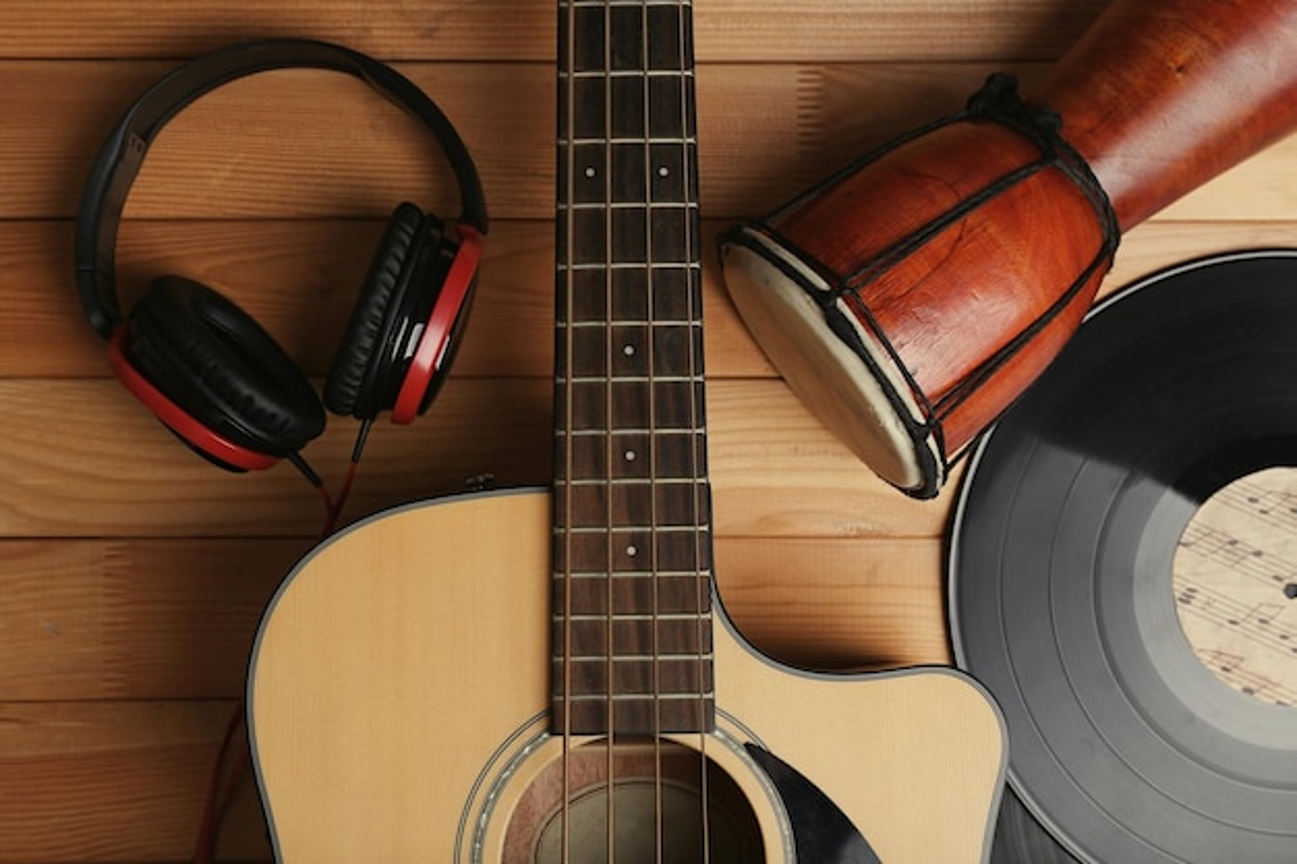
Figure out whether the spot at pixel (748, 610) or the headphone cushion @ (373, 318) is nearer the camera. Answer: the headphone cushion @ (373, 318)
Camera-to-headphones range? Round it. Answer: around 0.73 meters
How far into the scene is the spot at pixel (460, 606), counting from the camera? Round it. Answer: around 0.72 meters
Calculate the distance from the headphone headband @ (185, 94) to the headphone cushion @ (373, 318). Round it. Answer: around 0.15 meters
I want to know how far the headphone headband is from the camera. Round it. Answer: around 0.77 meters
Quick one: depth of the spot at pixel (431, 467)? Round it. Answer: around 0.82 meters
